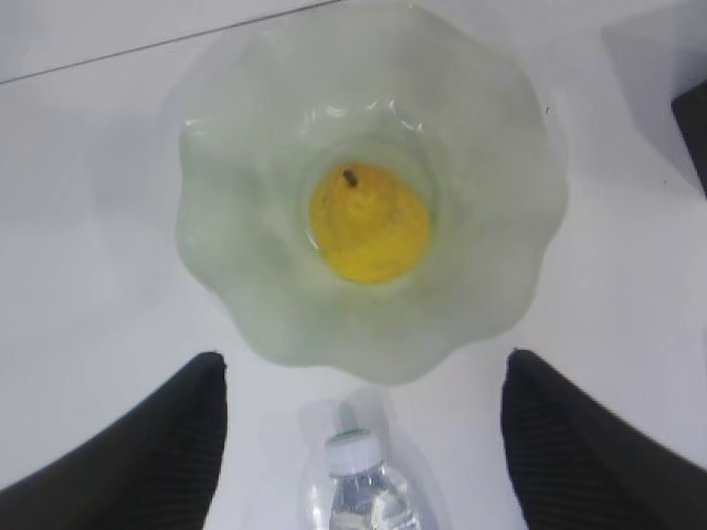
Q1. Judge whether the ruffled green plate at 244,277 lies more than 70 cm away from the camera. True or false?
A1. False

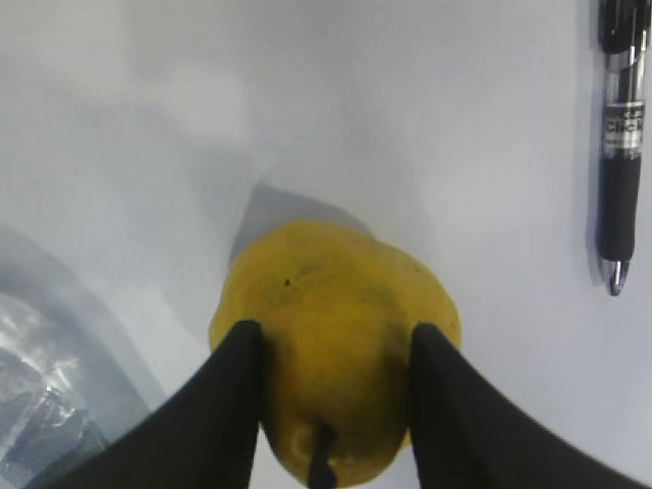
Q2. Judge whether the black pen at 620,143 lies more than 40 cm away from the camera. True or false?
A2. False

